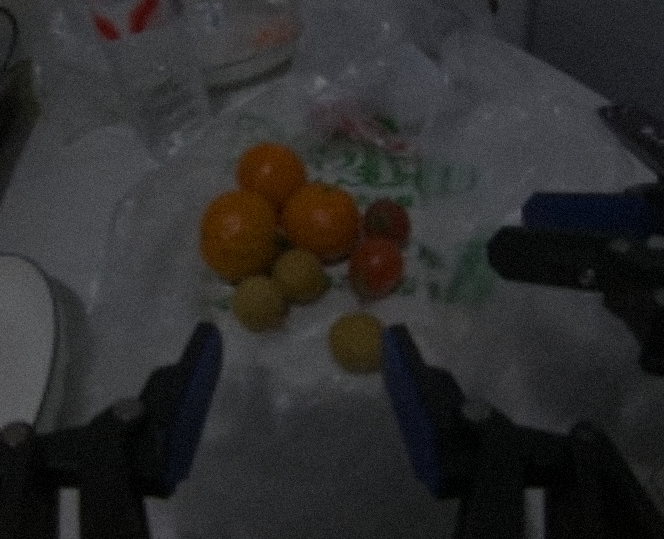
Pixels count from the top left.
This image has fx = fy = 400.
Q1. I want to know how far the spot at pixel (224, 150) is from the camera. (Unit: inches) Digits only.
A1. 9.4

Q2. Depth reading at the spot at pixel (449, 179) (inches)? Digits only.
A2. 9.7

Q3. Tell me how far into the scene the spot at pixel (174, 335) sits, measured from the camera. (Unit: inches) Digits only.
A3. 6.6

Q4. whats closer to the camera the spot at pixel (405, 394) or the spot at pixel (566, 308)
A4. spot at pixel (405, 394)

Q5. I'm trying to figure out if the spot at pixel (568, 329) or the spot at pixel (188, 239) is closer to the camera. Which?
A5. spot at pixel (568, 329)

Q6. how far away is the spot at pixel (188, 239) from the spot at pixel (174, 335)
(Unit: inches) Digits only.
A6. 2.7

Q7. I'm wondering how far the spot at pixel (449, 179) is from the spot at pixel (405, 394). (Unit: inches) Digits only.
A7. 7.3

